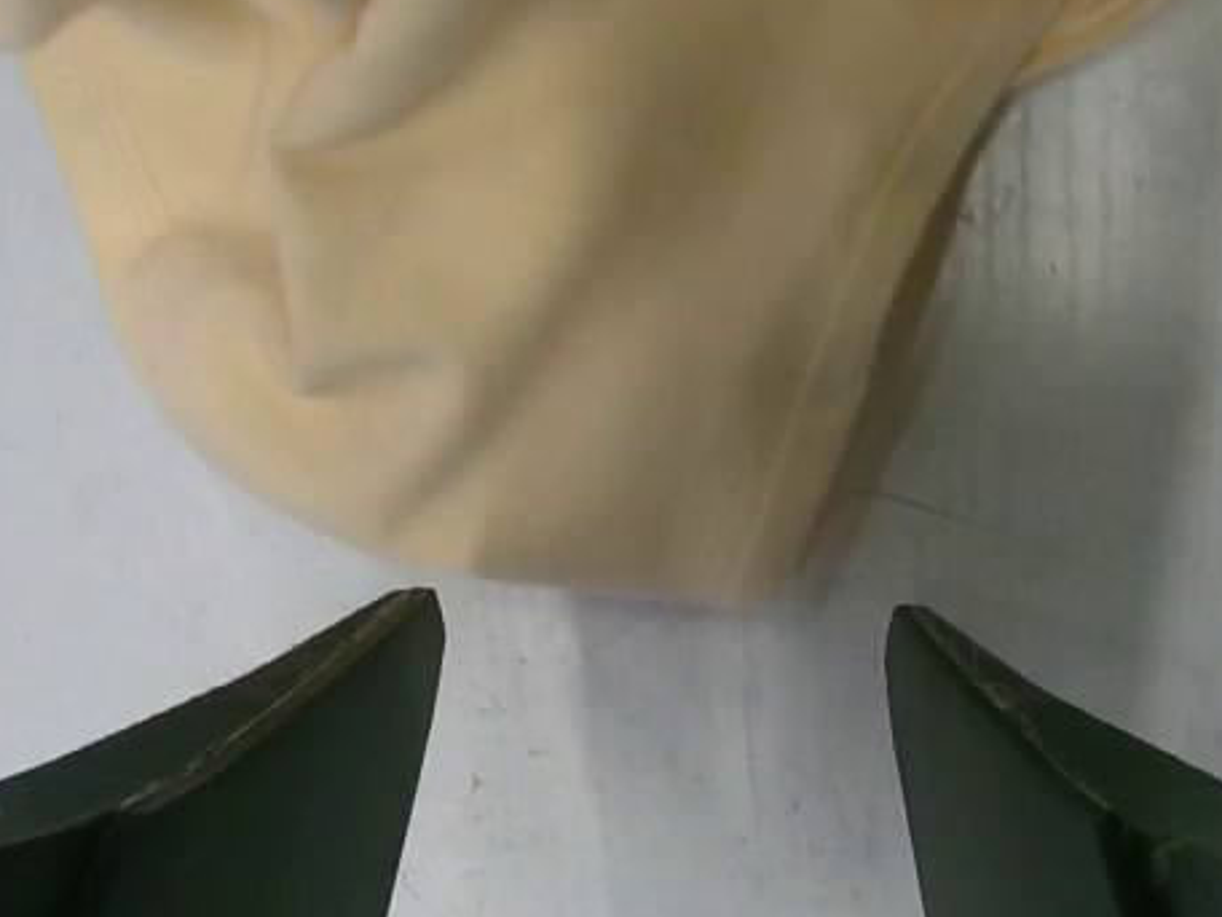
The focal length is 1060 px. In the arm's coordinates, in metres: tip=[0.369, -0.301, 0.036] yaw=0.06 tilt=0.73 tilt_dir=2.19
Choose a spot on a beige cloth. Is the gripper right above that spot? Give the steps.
Beige cloth: pixel (505, 183)
Spot straight below the gripper: (694, 600)
Gap right in the picture ≈ -0.020 m
Gap up in the picture ≈ 0.059 m
Picture right, in the arm's axes = (cos(yaw), sin(yaw)) = (cos(0.06), sin(0.06)) = (0.998, 0.060)
Picture up, in the arm's axes = (-sin(yaw), cos(yaw)) = (-0.060, 0.998)
Move = gap right × picture right + gap up × picture up = -0.020 × (0.998, 0.060) + 0.059 × (-0.060, 0.998) = (-0.024, 0.058) m
New position = tip + move = (0.369, -0.301) + (-0.024, 0.058) = (0.345, -0.243) m
Distance to move = √((-0.024)² + 0.058²) = 0.063 m
Lined up (within 0.02 m)? 0.063 ≥ 0.02, so no
